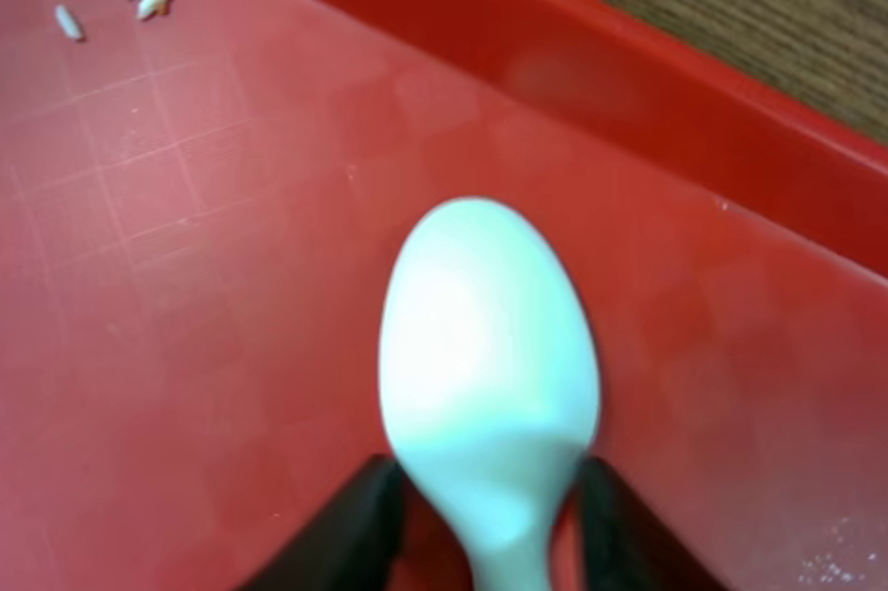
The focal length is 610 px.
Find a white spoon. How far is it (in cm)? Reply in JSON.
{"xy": [489, 381], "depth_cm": 9.2}
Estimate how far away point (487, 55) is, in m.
0.102
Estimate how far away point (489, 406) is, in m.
0.092
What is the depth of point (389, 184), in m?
0.103
